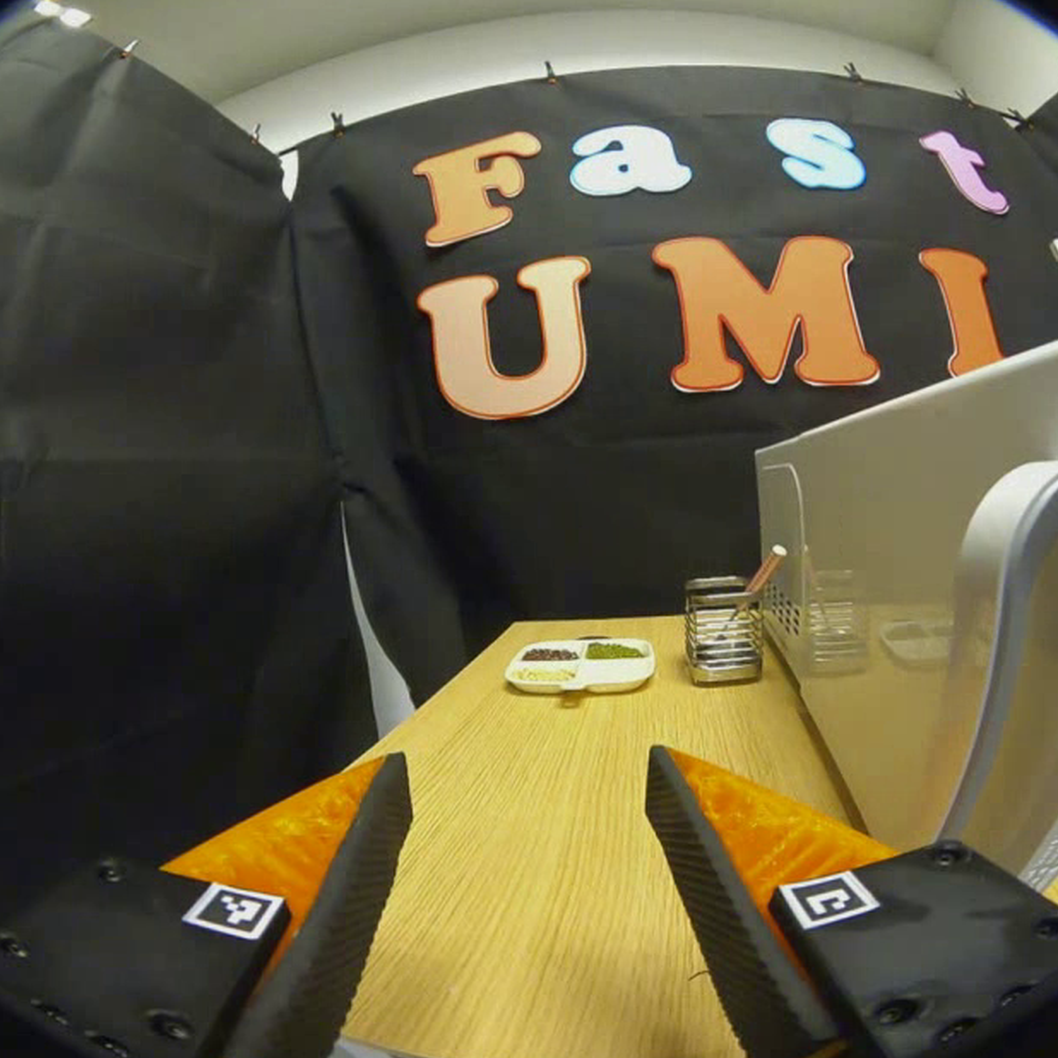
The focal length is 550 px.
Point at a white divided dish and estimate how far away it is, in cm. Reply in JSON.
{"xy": [582, 663], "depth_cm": 63.4}
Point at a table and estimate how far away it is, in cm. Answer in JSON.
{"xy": [543, 892], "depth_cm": 23.0}
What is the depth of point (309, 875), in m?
0.080
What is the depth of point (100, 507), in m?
0.575
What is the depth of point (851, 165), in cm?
74.4
